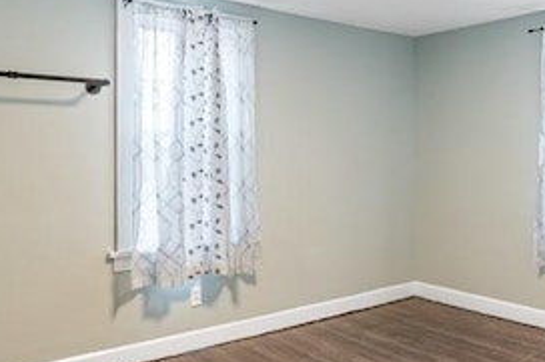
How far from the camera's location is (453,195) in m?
4.46

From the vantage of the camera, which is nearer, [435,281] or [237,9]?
[237,9]

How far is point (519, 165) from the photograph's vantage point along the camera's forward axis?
398cm

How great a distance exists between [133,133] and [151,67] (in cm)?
42

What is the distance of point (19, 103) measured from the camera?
299cm

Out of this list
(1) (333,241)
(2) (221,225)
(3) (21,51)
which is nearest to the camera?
(3) (21,51)

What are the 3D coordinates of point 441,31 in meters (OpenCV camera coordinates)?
(1.45, -1.28, 4.50)

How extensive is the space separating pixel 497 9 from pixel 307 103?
1532 mm

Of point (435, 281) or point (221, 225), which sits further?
point (435, 281)

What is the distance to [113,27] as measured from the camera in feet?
10.6

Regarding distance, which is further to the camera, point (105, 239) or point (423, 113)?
point (423, 113)

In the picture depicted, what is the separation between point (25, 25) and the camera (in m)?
2.98

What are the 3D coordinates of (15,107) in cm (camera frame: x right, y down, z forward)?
(-134, -40, 298)

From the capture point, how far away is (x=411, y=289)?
15.7ft

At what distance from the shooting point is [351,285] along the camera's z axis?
14.5 ft

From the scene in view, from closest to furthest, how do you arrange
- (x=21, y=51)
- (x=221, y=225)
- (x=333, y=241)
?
1. (x=21, y=51)
2. (x=221, y=225)
3. (x=333, y=241)

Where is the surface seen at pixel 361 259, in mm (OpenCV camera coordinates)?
(752, 637, 4487)

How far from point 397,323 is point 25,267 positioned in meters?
2.56

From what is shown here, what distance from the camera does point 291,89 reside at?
4.04m

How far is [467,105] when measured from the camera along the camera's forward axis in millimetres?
4320

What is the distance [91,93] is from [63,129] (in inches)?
10.1

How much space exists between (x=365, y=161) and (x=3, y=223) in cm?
269

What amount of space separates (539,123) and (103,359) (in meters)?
3.29
